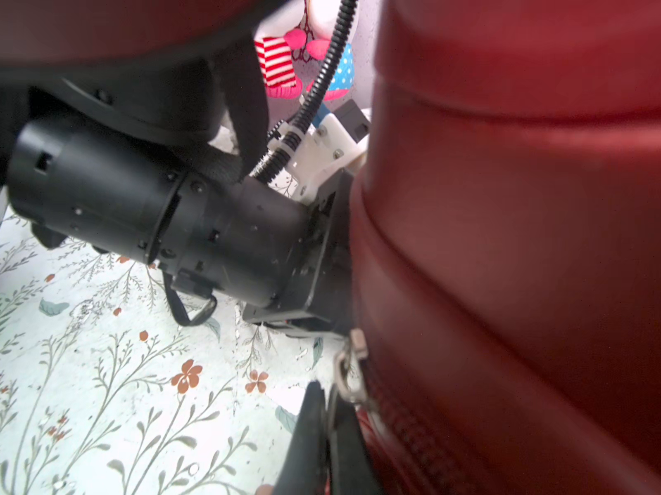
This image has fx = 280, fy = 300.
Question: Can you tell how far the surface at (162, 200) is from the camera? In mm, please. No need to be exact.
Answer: 103 mm

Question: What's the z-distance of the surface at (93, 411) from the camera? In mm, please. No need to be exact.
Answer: 169 mm

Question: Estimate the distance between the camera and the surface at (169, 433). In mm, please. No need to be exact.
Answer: 161 mm

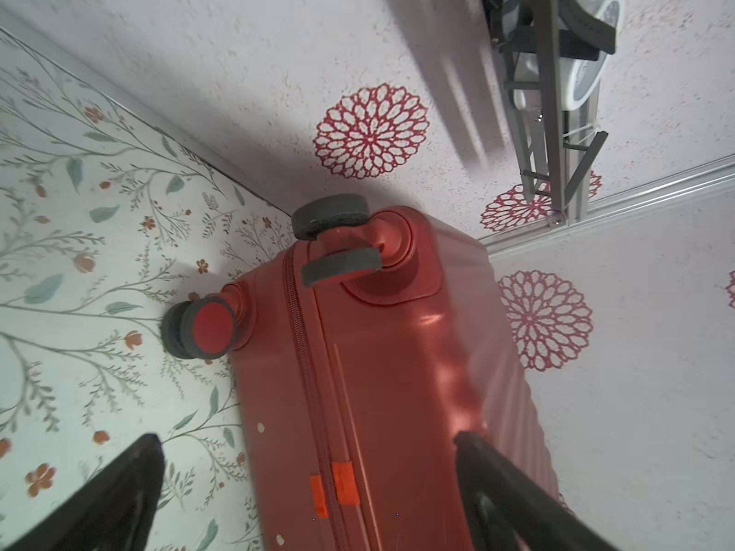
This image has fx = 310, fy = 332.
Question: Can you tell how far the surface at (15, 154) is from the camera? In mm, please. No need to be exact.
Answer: 196 mm

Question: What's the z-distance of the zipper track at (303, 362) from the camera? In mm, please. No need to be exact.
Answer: 261 mm

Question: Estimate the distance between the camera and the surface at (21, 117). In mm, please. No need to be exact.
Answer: 206 mm

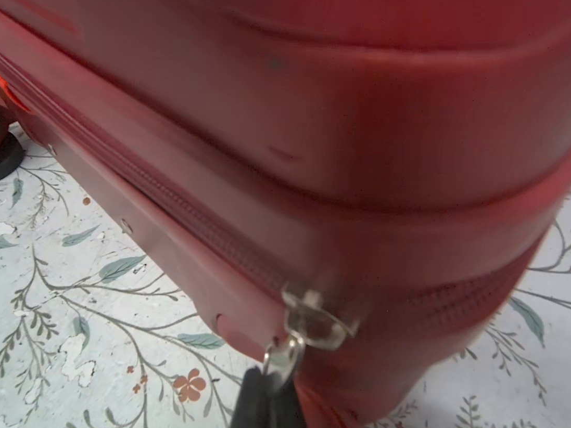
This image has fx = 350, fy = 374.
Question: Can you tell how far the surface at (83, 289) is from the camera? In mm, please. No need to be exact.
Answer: 217 mm

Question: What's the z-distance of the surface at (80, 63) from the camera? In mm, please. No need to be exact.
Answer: 69 mm

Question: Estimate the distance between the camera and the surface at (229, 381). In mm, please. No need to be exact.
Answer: 182 mm

